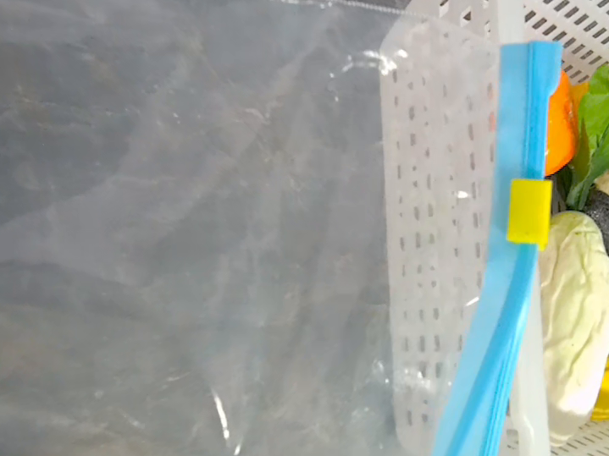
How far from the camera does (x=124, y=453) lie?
0.198m

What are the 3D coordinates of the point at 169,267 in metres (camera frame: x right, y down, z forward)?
(-0.047, 0.015, 0.218)

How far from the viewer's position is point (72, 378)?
0.636 feet

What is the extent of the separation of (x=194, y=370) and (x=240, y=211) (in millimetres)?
61

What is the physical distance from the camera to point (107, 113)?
0.706 feet

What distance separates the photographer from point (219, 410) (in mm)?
219

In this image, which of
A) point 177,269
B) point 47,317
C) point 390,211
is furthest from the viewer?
point 390,211

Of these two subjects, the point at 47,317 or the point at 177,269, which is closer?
the point at 47,317

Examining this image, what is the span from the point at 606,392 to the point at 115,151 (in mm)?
280

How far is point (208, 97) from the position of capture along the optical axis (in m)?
0.239

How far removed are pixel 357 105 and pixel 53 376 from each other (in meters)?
0.171

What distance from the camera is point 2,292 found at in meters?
0.188

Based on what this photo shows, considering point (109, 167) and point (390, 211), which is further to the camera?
point (390, 211)

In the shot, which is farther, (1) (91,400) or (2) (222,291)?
(2) (222,291)

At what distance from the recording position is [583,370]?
273mm

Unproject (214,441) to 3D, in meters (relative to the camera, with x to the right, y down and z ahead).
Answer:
(-0.032, 0.075, 0.216)

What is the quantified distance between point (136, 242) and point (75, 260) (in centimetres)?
2.0

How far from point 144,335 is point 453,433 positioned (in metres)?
0.140

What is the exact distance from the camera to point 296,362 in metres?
0.241

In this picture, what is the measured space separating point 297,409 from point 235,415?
28mm

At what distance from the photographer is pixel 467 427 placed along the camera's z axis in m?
0.088

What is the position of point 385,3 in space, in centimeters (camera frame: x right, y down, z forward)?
(4.4, -10.6, 30.5)

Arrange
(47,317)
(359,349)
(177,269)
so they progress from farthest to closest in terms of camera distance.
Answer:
(359,349)
(177,269)
(47,317)
